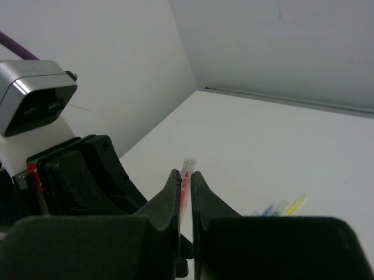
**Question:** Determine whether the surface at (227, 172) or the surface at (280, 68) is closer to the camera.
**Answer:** The surface at (227, 172)

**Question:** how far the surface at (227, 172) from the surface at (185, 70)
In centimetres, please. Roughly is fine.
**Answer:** Around 52 centimeters

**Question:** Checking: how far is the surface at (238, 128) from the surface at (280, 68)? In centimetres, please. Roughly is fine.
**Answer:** Around 22 centimeters

